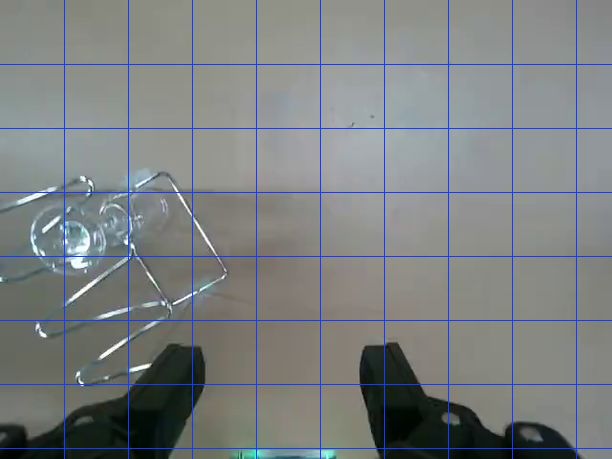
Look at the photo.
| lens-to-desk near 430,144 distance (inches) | 23.0 |
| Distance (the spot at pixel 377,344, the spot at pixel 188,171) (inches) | 17.1 |
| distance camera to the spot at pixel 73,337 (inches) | 25.0 |
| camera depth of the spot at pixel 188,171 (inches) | 22.9 |
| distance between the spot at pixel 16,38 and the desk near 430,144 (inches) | 25.0 |
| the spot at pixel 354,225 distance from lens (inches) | 24.0 |
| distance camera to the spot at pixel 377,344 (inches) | 25.7 |
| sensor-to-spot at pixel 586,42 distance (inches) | 21.9 |
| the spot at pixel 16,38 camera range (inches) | 21.0 |
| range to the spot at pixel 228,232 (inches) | 23.8 |
